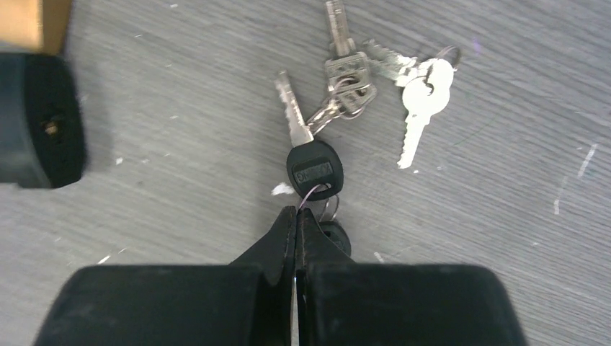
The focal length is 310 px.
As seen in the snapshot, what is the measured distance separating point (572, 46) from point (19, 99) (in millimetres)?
237

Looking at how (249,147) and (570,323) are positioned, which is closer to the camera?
(249,147)

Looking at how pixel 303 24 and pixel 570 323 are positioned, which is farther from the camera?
pixel 570 323

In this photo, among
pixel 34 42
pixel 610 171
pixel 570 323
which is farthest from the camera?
pixel 570 323

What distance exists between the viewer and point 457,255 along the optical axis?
0.169 m

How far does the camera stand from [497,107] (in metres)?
0.149

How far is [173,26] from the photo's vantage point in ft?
0.458

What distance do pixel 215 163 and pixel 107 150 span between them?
0.054m

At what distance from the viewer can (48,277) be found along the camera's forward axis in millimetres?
171

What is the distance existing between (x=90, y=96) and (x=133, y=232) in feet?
0.233

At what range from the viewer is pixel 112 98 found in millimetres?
147

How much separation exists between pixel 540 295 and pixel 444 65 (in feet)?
0.465

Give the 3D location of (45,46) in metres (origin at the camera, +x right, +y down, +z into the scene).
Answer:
(-0.108, -0.055, 0.130)

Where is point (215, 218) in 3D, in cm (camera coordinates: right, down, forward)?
(-4.5, 2.2, 16.3)

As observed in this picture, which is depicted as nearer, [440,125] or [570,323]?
[440,125]

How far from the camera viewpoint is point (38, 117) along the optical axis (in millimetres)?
126

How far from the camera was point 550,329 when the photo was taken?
0.593ft

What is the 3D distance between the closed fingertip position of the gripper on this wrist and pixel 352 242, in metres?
0.038

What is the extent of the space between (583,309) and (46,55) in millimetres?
302

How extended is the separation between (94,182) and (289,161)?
101 mm

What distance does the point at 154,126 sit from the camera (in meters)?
0.151

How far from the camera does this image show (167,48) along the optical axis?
0.466ft

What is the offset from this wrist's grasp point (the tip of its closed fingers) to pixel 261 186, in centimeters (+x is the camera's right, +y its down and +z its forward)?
(-1.8, -1.3, 0.9)

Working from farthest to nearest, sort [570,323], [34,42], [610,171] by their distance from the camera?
[570,323] → [610,171] → [34,42]

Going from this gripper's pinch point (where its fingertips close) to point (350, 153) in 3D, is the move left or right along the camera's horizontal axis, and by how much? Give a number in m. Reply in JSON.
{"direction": "right", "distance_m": 0.027}

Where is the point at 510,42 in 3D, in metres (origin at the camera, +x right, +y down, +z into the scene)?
(0.096, -0.062, 0.142)

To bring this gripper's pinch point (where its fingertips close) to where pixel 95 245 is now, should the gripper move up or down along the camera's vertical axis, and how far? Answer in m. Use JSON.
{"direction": "down", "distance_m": 0.019}
